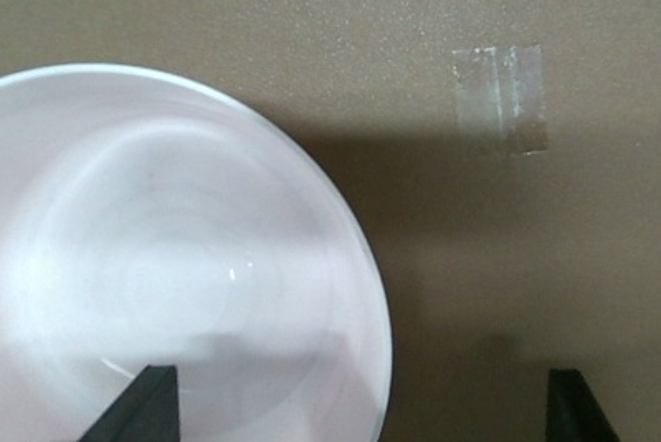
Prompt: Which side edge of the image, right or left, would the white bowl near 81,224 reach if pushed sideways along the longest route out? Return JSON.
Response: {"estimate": "right"}

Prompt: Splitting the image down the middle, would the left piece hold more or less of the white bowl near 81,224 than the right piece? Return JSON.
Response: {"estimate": "more"}

